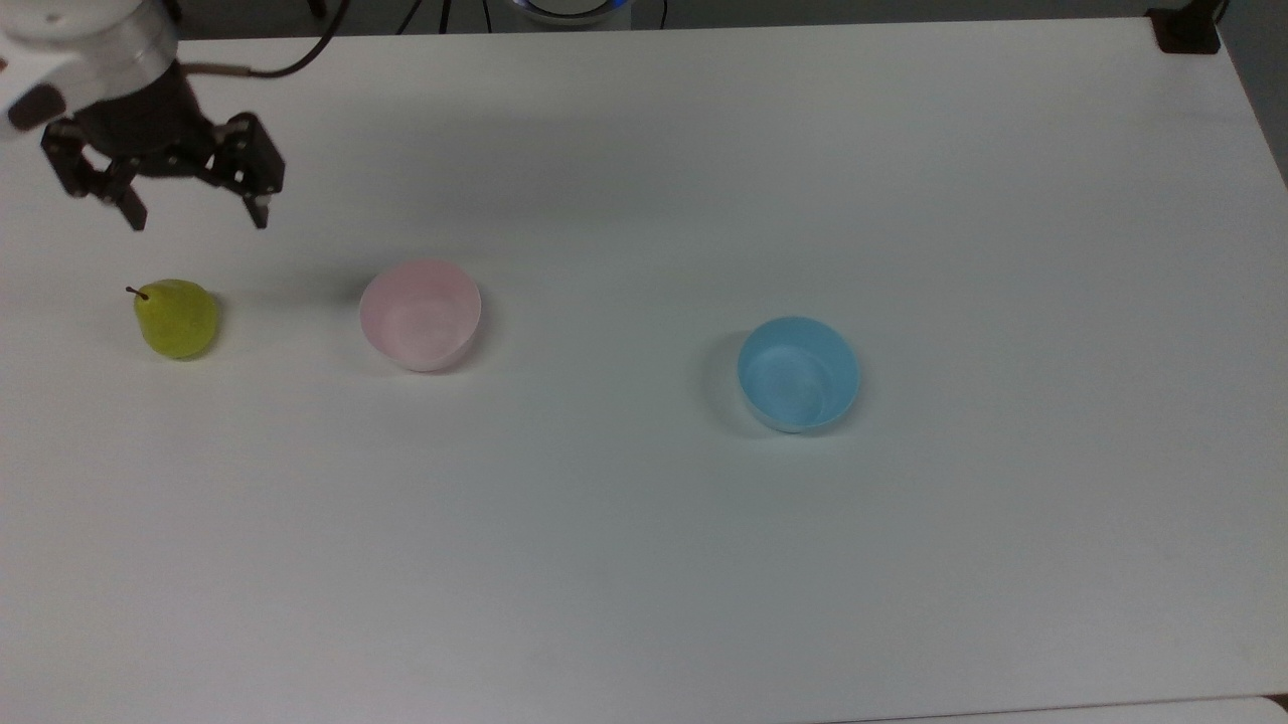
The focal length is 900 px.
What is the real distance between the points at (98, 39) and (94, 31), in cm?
0.5
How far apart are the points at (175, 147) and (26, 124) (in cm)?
11.1
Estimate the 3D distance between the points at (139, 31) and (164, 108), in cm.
6.0
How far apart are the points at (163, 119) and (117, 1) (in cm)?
9.0
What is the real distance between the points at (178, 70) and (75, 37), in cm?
8.3
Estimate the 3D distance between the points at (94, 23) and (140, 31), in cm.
2.5
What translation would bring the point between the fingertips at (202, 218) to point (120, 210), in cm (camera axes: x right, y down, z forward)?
-5.0, -0.2, -2.6
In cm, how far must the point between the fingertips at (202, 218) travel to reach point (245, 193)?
6.6
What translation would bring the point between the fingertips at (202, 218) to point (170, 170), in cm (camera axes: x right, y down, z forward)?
0.9, -2.4, -6.5
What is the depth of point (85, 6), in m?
0.487
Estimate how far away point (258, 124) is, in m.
0.631
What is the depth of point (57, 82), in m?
0.509
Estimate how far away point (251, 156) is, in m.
0.630
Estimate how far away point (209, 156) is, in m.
0.630
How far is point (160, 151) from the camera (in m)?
0.620
